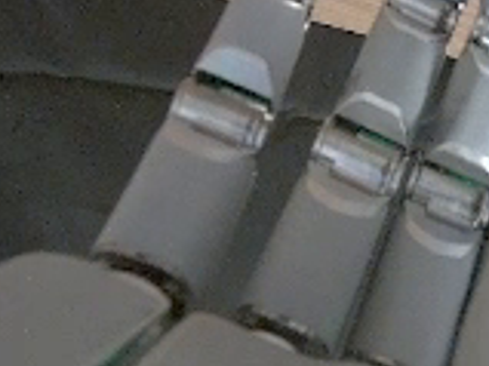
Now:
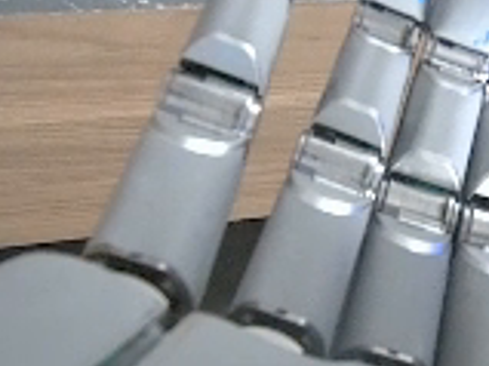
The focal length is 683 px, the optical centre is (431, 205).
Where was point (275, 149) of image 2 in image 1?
out of view
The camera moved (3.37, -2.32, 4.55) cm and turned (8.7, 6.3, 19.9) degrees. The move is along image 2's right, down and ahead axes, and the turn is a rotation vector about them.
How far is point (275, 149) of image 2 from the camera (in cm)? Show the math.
Same point in image 1: out of view, so can't triangulate
Depth by eye ≈ 44.0 cm
